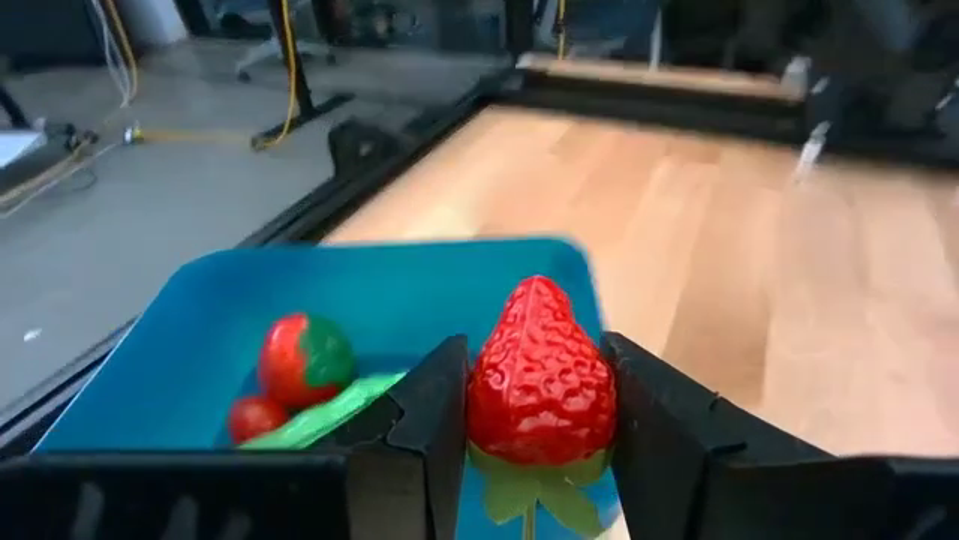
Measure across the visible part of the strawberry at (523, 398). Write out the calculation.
Physical span ~ 2.6 cm
Edge pixels: (468, 391), (615, 412)
Span in pixels = sqrt((615 - 468)**2 + (412 - 391)**2) = 148 px
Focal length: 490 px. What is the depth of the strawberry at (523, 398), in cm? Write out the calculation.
Depth = focal length * physical span / span in pixels = 490 * 2.6 / 148 = 8.6 cm
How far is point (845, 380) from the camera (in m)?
0.230
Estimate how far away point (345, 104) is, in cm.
288.1
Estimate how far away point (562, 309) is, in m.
0.096
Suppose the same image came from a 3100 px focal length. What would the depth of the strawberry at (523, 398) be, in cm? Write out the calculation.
Depth = focal length * physical span / span in pixels = 3100 * 2.6 / 148 = 54.5 cm
